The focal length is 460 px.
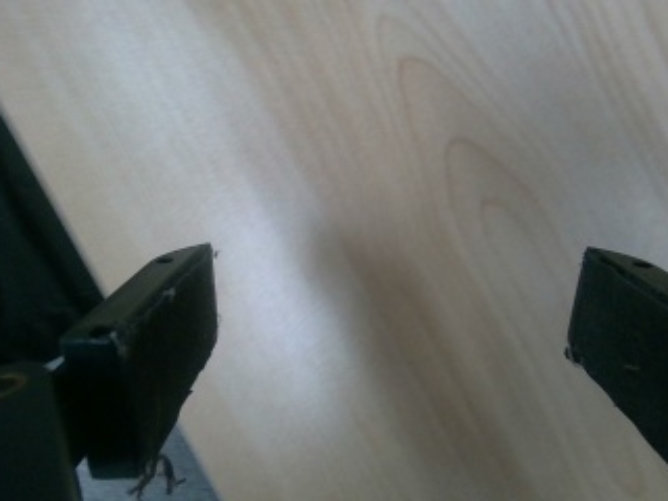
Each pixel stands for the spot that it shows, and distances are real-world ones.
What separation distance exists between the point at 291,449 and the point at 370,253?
71 mm

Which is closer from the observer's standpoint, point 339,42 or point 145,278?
point 145,278

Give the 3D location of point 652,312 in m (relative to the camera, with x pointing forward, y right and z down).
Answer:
(0.072, 0.052, 0.010)

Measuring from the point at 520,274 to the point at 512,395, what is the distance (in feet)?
0.128

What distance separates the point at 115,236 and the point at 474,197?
0.119 m

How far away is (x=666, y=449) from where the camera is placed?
0.228 feet

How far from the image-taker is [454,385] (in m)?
0.145

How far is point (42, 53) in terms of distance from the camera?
0.506ft

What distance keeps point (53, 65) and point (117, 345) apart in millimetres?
134

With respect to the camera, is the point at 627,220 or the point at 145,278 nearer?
the point at 145,278

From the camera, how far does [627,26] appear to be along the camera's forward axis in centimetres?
13.2

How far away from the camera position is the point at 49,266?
8.67 inches

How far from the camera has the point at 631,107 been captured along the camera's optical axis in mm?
134

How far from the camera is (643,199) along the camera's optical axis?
135mm

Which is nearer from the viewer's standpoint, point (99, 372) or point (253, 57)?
point (99, 372)

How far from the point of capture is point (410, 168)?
143 mm

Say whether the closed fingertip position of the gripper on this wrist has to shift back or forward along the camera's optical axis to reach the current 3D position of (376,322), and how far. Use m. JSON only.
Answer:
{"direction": "forward", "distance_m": 0.035}

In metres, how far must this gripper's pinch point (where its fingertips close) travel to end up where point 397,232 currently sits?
0.035

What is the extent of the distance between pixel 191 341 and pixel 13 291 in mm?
191

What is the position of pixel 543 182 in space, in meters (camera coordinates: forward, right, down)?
(0.138, 0.065, -0.021)

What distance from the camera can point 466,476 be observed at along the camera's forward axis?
0.147m

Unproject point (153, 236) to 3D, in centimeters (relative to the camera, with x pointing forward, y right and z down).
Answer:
(15.4, -6.0, -0.5)

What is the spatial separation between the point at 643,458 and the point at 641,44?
128 mm

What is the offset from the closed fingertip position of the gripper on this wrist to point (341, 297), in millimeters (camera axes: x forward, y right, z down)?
(36, -10, 9)

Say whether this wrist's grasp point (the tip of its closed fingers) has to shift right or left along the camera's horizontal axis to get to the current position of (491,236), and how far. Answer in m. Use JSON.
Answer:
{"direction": "right", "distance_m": 0.037}
